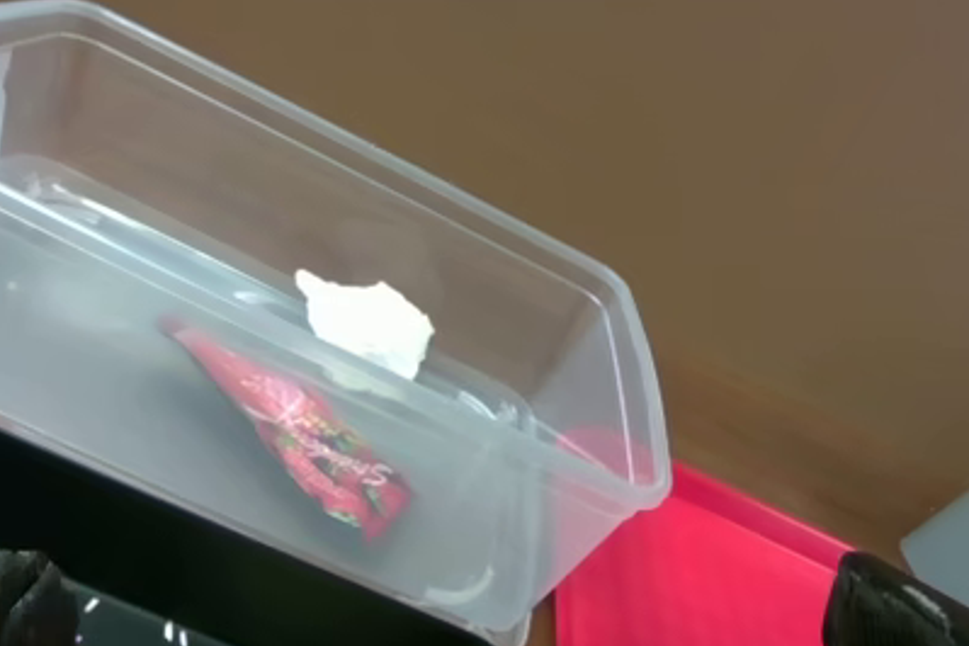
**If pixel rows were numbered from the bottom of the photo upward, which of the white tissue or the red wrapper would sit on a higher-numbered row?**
The white tissue.

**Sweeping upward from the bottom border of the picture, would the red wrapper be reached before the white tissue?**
Yes.

